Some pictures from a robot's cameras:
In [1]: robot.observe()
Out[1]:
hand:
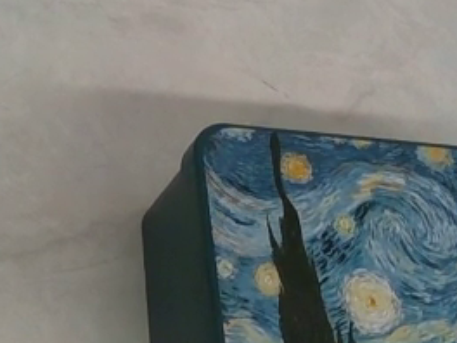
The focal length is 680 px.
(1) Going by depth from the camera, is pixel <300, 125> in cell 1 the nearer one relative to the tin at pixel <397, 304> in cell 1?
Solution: No.
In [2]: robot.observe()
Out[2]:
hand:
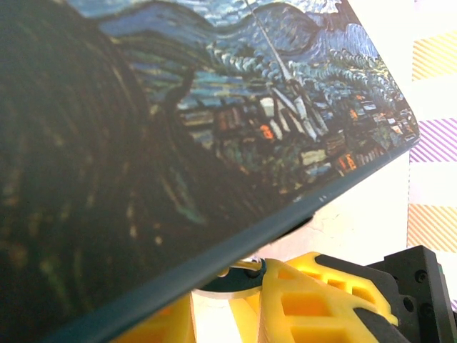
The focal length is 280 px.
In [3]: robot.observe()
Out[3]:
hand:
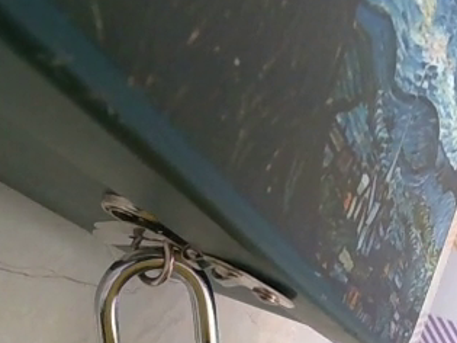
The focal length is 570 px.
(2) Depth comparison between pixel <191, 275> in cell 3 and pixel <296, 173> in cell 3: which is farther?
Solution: Pixel <191, 275> in cell 3.
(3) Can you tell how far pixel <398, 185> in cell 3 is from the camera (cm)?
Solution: About 10.4 centimetres.
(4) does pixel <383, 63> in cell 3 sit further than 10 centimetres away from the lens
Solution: No.
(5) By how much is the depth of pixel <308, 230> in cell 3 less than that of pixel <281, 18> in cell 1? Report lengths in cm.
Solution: 32.9 centimetres.
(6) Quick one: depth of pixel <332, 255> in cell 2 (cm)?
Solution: About 31.6 centimetres.
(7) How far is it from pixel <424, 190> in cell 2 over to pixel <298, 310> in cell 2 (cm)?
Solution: About 64.0 centimetres.
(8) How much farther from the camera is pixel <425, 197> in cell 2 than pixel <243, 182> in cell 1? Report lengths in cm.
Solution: 32.6 centimetres.
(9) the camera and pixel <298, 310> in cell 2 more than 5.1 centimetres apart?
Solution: Yes.
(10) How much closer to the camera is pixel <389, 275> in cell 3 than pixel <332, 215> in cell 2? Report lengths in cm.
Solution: 19.8 centimetres.
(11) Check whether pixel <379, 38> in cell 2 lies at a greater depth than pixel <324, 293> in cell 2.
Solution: Yes.
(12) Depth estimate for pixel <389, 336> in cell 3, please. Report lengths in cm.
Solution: About 12.7 centimetres.
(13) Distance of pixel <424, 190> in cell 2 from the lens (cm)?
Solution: About 57.5 centimetres.
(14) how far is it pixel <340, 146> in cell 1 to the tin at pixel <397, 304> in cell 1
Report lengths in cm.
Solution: About 6.3 centimetres.
